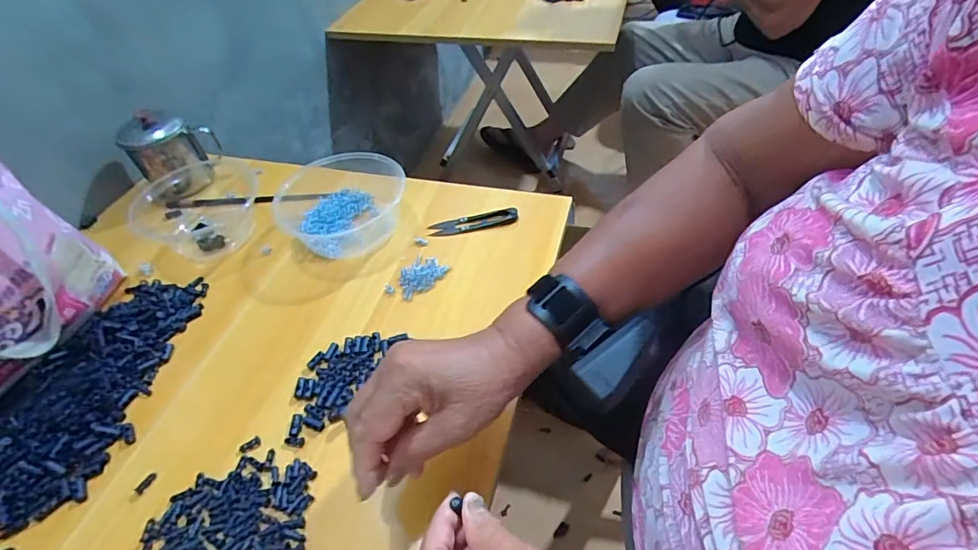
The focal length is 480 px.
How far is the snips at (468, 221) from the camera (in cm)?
54.9
